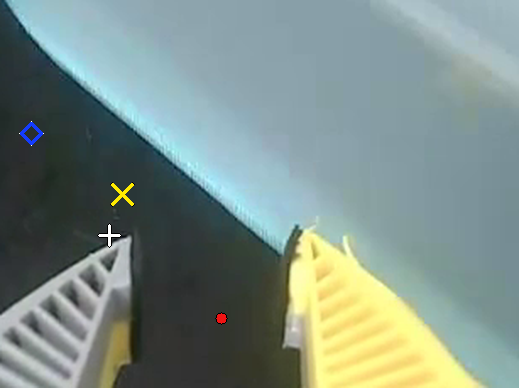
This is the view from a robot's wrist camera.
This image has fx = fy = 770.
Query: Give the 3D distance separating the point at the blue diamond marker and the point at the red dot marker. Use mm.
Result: About 83 millimetres
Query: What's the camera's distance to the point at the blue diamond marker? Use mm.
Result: About 236 millimetres
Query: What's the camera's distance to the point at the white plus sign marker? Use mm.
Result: About 225 millimetres
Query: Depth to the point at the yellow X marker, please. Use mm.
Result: About 230 millimetres
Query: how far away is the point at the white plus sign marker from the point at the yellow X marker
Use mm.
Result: About 13 millimetres
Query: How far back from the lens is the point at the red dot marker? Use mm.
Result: About 216 millimetres
